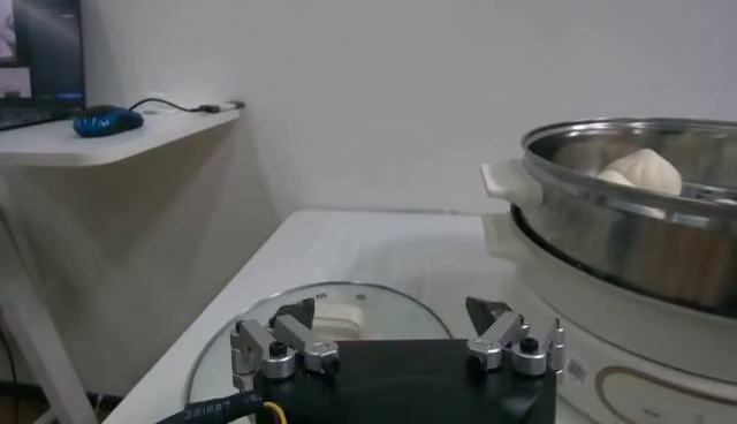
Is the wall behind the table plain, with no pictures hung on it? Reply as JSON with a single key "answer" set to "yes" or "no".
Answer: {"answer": "yes"}
Camera-to-point (61, 103) range? In inches, please. Return JSON.
Answer: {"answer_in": 27.8}
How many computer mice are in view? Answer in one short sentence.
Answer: There is one computer mouse in view.
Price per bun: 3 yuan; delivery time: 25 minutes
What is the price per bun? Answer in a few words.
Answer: 3 yuan
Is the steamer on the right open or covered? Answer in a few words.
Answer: Open, with no lid on
